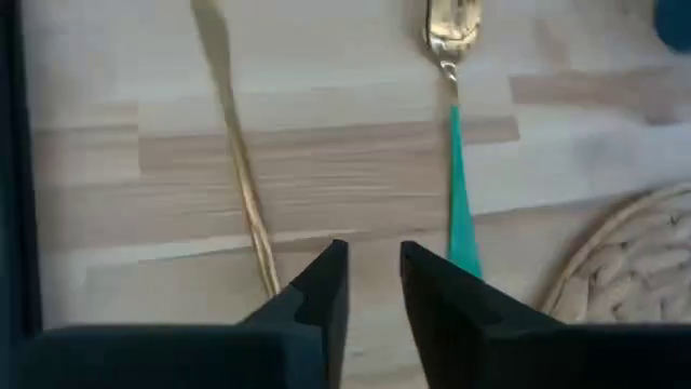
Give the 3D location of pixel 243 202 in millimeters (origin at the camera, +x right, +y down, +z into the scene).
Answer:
(-57, 3, 192)

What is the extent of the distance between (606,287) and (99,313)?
0.282 metres

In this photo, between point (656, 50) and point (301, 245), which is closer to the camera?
point (301, 245)

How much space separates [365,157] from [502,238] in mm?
98

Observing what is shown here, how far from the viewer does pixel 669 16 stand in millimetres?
239

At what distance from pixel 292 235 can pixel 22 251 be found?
128 mm

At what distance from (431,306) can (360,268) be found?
0.118 metres

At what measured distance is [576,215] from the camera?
22.2 cm

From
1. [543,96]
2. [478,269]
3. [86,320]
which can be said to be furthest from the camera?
[543,96]

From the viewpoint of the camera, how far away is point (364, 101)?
0.689 ft

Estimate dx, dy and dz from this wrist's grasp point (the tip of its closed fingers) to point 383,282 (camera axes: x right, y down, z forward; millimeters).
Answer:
(10, 29, 89)

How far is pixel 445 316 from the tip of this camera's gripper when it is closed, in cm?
3.8

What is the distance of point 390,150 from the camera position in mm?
209

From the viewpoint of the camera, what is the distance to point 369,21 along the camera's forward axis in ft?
0.712

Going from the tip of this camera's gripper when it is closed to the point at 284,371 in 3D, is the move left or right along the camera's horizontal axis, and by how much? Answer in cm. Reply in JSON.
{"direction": "left", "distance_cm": 1.6}

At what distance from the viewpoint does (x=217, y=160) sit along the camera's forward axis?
0.192m

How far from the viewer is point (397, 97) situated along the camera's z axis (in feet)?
0.702

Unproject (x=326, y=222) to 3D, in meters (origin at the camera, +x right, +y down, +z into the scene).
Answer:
(-0.012, 0.014, 0.198)

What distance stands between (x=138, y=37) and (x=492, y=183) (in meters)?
0.223

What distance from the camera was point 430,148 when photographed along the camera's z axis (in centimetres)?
21.3

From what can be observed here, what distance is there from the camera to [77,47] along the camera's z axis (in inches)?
7.40

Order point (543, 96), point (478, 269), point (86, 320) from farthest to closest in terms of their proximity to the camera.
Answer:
point (543, 96) > point (478, 269) > point (86, 320)

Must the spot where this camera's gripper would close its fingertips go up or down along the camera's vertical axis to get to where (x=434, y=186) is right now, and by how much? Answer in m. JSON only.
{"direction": "up", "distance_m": 0.026}

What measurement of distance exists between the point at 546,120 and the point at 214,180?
0.693 ft

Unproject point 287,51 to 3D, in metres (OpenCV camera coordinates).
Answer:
(-0.036, -0.086, 0.206)

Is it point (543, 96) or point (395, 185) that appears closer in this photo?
point (395, 185)
